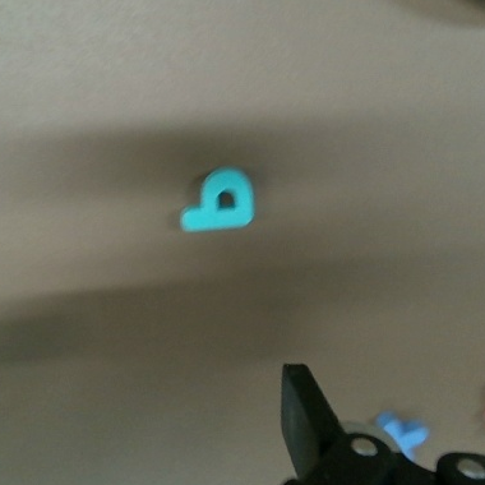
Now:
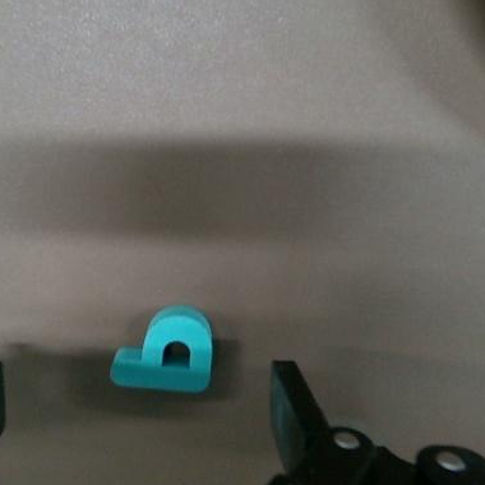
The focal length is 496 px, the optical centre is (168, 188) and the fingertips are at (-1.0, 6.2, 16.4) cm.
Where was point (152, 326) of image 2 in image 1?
[206, 183]
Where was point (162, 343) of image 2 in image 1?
[215, 193]
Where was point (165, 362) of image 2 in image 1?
[218, 208]
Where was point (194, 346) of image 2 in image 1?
[238, 192]
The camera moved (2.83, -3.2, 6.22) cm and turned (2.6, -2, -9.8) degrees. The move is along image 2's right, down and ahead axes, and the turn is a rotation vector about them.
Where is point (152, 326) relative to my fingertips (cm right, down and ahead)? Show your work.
Match in image 1: (206, 183)
Lens distortion: small
Without the rotation = (206, 183) rotated by (-2.6, 2, 9.8) degrees = (222, 213)
Parallax in y = 213 − 326 = -113 px
Pixels from centre = 213 − 188 = 25 px
Depth = (focal length × move down − pixels from centre × move ahead) ÷ parallax = (496 × (-3.2) − 25 × 6.22) ÷ (-113) = (-1587.2 − 155.5) ÷ (-113) = -1742.7 ÷ (-113) = 15.4 cm
Right of the camera = (x − centre x) × depth ÷ focal length = (152 − 168) × 15.4 ÷ 496 = -0.5 cm
Down from the camera = (y − centre y) × depth ÷ focal length = (326 − 188) × 15.4 ÷ 496 = 4.3 cm
Offset = (right, down, depth) − fingertips = (-0.5, 4.3, 15.4) − (-1.0, 6.2, 16.4) = (0.5, -1.9, -1.0) cm
Between the fingers? no
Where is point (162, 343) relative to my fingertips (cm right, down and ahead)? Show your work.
Match in image 1: (215, 193)
Lens distortion: small
Without the rotation = (215, 193) rotated by (-2.6, 2, 9.8) degrees = (229, 225)
Parallax in y = 225 − 343 = -118 px
Pixels from centre = 225 − 188 = 37 px
Depth = (focal length × move down − pixels from centre × move ahead) ÷ parallax = (496 × (-3.2) − 37 × 6.22) ÷ (-118) = (-1587.2 − 230.14) ÷ (-118) = -1817.34 ÷ (-118) = 15.4 cm
Right of the camera = (x − centre x) × depth ÷ focal length = (162 − 168) × 15.4 ÷ 496 = -0.2 cm
Down from the camera = (y − centre y) × depth ÷ focal length = (343 − 188) × 15.4 ÷ 496 = 4.8 cm
Offset = (right, down, depth) − fingertips = (-0.2, 4.8, 15.4) − (-1.0, 6.2, 16.4) = (0.8, -1.4, -1.0) cm
Between the fingers? maybe
